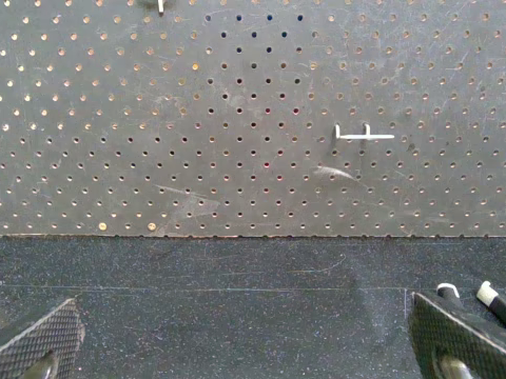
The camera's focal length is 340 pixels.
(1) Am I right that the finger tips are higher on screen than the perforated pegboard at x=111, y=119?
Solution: no
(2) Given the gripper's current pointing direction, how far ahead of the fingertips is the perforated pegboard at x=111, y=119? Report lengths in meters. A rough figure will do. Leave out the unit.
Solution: 0.24
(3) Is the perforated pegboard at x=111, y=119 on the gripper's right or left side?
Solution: left
